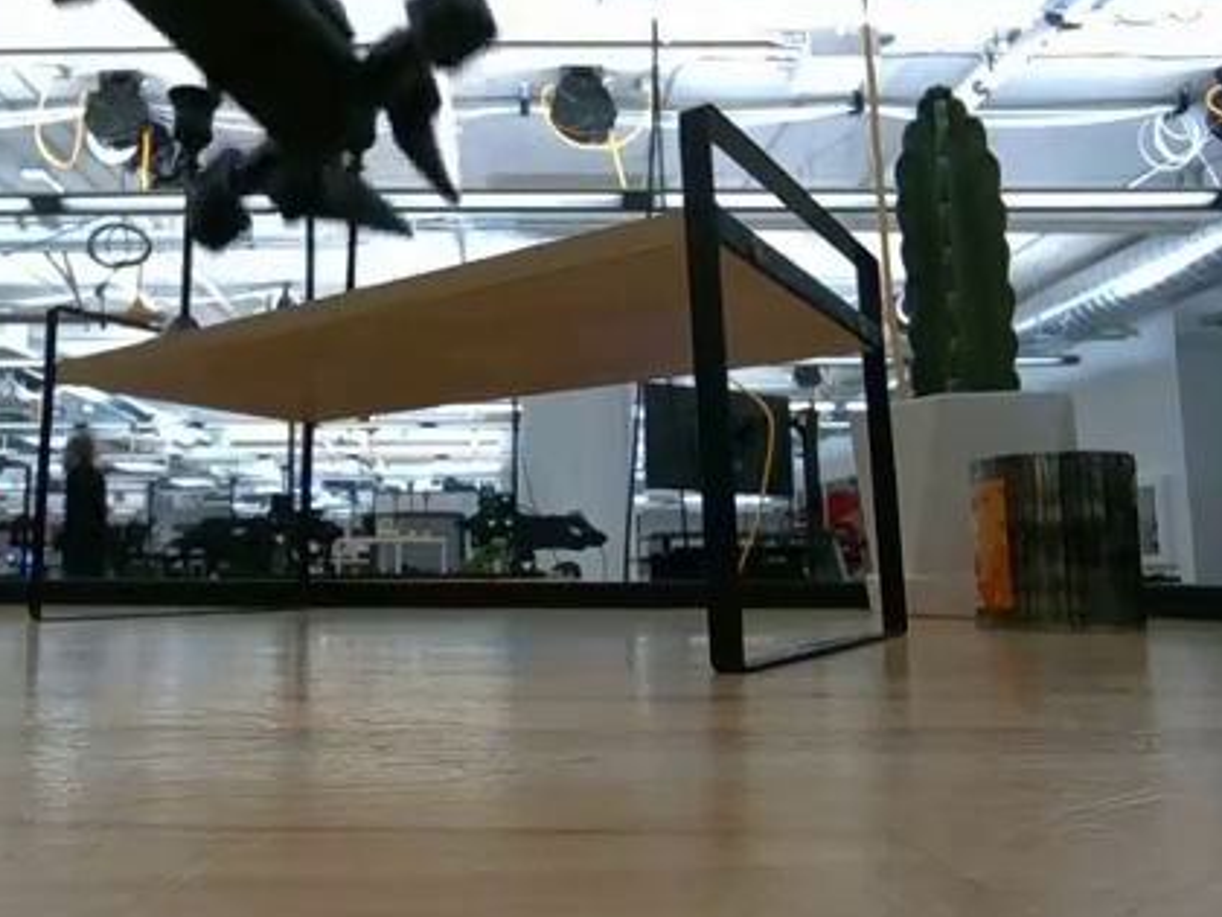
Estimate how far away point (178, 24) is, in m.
0.395
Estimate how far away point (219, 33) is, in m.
0.399
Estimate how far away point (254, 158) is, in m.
0.474
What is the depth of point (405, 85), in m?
0.455
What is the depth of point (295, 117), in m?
0.436
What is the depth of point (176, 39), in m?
0.404
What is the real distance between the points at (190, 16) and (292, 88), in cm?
5.1
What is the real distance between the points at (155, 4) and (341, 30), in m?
0.098
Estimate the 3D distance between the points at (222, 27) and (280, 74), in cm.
3.1
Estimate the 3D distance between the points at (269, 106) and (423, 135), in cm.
7.3
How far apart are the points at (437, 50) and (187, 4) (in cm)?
10.6
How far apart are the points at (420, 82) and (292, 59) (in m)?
0.064
